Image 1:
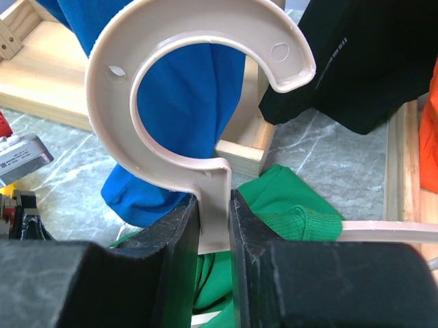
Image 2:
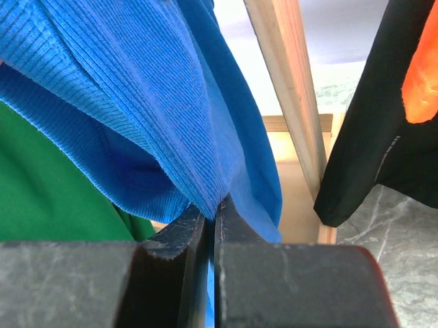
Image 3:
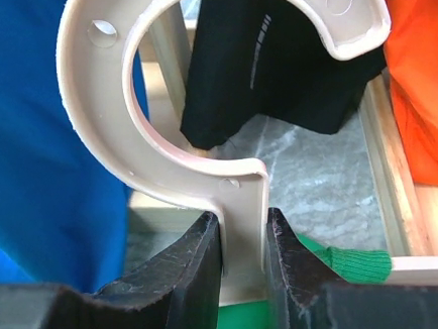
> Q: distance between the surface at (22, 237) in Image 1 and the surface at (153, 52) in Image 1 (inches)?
The distance is about 8.2 inches.
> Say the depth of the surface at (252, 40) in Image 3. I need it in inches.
Depth: 12.4 inches.
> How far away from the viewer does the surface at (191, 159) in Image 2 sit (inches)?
It's roughly 4.1 inches from the lens.
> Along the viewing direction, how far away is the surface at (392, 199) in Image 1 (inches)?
Roughly 12.3 inches.
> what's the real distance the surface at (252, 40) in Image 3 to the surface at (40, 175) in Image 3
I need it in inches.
7.4 inches
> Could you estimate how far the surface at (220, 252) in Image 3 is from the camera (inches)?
Depth: 5.3 inches.
